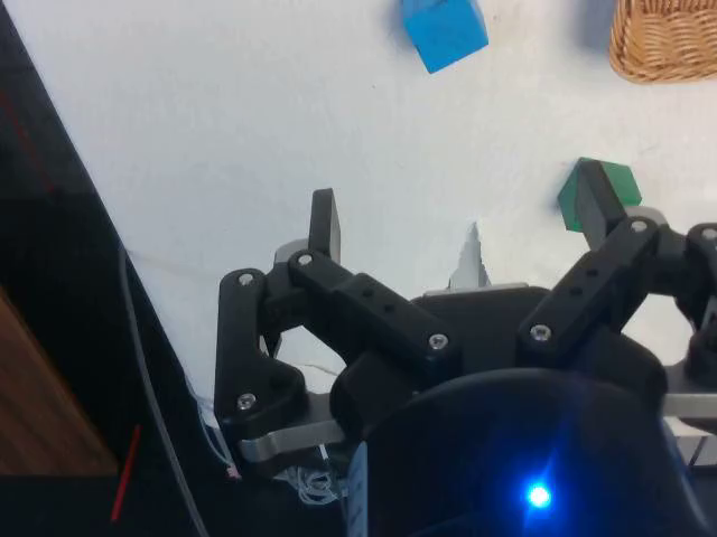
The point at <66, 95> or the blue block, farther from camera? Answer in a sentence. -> Between the point at <66, 95> and the blue block, the greater distance from the camera belongs to the point at <66, 95>.
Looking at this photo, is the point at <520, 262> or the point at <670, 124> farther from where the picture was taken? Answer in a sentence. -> Between the point at <670, 124> and the point at <520, 262>, the one that lies farther from the camera is the point at <520, 262>.
